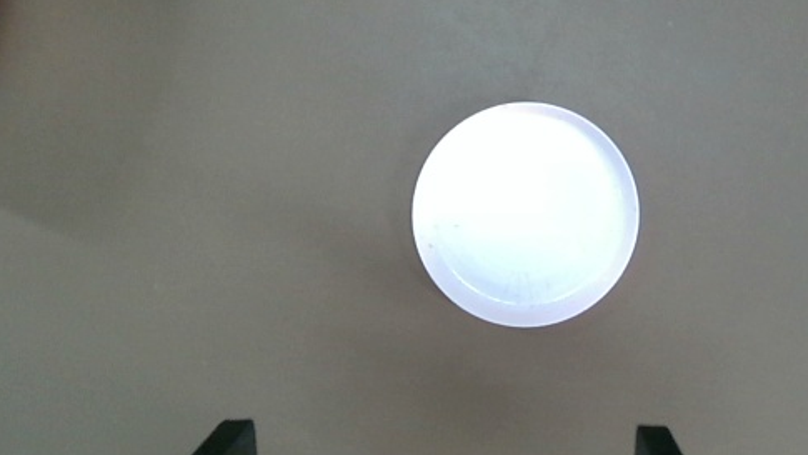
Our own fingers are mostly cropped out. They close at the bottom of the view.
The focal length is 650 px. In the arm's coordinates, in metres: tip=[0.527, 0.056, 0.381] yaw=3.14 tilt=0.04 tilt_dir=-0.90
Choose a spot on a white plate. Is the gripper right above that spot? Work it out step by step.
White plate: at (525, 202)
Going straight down, the gripper lands at: (488, 238)
Gap right in the picture ~ 0.032 m
Gap up in the picture ~ 0.030 m
Picture right, in the arm's axes = (cos(yaw), sin(yaw)) = (cos(3.14), sin(3.14)) = (-1.000, 0.002)
Picture up, in the arm's axes = (-sin(yaw), cos(yaw)) = (-0.002, -1.000)
Move = gap right * picture right + gap up * picture up = 0.032 * (-1.000, 0.002) + 0.030 * (-0.002, -1.000) = (-0.032, -0.030) m
New position = tip + move = (0.527, 0.056) + (-0.032, -0.030) = (0.495, 0.026) m
Length of the move = sqrt((-0.032)**2 + (-0.030)**2) = 0.044 m
Lined up (within 0.02 m)? 0.044 >= 0.02, so no
